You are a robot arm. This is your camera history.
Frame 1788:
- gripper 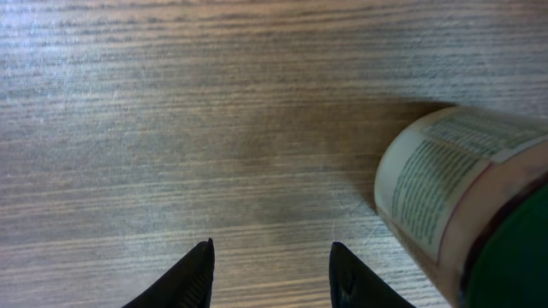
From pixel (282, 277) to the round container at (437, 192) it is 4 inches.
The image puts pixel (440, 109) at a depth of 5 inches.
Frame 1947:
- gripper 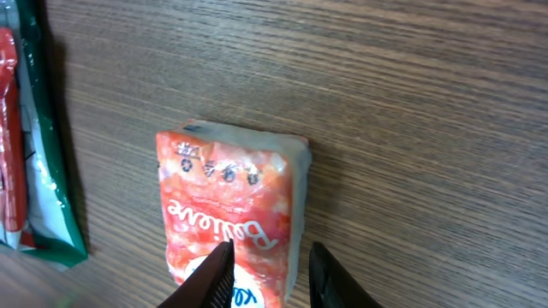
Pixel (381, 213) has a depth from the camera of 4 inches.
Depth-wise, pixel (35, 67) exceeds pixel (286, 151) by 2 inches.
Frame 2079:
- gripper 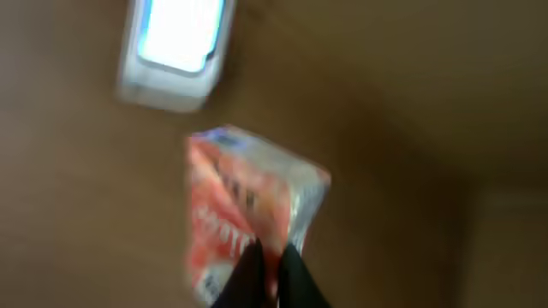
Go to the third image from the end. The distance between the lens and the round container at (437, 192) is 3 inches.
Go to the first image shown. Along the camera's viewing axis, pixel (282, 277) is 6 inches out.
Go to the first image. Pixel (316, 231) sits 5 inches from the camera.
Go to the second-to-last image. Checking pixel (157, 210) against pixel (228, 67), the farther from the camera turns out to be pixel (157, 210).
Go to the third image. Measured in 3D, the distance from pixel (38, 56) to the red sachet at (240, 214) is 12 inches.
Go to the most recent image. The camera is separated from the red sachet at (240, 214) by 4 inches.
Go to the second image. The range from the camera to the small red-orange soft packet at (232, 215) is 4 inches.
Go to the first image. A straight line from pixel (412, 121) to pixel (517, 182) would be 2 inches long.
